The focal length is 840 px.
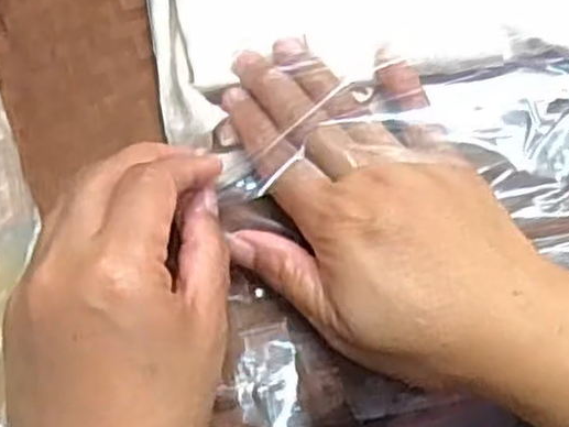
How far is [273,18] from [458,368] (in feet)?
0.539

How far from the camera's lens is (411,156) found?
1.034ft

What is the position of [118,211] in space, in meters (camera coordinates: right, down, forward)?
(-0.054, -0.001, 0.279)

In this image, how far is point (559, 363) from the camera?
0.270 m

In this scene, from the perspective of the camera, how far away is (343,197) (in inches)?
11.94

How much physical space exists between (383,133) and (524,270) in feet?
0.249

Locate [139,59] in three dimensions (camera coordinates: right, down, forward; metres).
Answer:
(-0.063, -0.068, 0.366)

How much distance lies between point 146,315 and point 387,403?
104 millimetres

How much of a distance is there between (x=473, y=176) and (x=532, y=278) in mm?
49

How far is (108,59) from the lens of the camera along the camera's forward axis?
366mm

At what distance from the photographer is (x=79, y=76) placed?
14.27 inches

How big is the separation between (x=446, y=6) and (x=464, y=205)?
100 mm

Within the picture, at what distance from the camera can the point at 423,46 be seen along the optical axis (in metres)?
0.347

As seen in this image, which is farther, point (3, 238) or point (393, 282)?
point (3, 238)

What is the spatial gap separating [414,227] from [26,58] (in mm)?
186

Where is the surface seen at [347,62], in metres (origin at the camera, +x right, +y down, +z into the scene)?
(0.027, -0.064, 0.346)

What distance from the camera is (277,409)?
0.301m

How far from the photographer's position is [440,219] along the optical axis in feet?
0.970

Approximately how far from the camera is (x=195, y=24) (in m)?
0.351
